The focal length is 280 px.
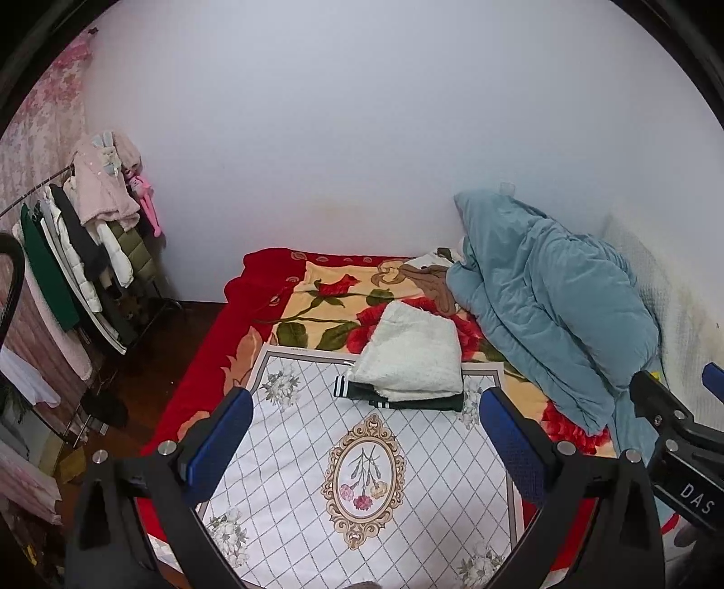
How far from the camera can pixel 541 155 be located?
3.010 ft

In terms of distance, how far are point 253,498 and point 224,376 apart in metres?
0.437

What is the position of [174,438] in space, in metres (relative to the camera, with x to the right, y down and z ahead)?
(-0.574, 0.398, 0.626)

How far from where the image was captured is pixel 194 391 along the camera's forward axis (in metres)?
0.769

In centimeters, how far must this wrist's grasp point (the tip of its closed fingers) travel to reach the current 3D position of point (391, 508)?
60.7

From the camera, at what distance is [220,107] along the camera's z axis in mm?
911

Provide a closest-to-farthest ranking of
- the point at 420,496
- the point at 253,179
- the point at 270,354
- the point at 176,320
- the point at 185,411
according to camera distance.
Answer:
the point at 420,496, the point at 185,411, the point at 270,354, the point at 253,179, the point at 176,320

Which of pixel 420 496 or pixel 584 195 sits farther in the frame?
pixel 584 195

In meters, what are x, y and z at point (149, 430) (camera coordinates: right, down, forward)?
(-1.125, 0.646, 1.021)

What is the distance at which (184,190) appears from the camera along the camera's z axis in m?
1.215

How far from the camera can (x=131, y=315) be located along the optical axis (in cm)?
151.7

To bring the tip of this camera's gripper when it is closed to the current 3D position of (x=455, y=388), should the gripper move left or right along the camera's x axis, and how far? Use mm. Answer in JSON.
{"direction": "right", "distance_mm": 258}

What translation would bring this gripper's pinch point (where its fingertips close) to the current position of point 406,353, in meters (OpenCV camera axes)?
(0.124, 0.097, 0.650)

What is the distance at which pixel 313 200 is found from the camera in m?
1.243

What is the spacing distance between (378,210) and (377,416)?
0.917 m

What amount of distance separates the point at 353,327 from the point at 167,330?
1.433m

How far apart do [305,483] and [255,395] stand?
333 millimetres

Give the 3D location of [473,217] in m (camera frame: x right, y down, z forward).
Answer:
(0.455, -0.373, 1.038)

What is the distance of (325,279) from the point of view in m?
1.263

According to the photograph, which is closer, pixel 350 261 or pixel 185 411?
pixel 185 411

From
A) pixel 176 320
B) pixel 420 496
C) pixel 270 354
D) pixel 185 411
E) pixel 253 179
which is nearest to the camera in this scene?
pixel 420 496

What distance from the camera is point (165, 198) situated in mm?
1242

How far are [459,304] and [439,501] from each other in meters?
0.764

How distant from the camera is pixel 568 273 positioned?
699 millimetres

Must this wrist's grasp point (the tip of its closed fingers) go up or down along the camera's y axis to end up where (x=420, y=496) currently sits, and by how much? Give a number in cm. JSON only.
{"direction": "down", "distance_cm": 43.1}

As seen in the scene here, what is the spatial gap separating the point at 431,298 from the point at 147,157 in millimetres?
1766

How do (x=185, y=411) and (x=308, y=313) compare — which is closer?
(x=185, y=411)
